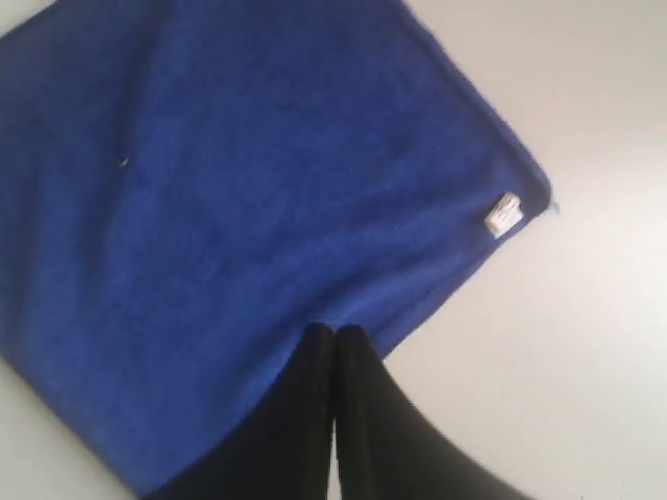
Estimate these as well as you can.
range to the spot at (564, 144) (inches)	14.3
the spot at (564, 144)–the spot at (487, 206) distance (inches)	2.9
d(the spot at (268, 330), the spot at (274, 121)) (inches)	5.1
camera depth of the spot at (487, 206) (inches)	13.8
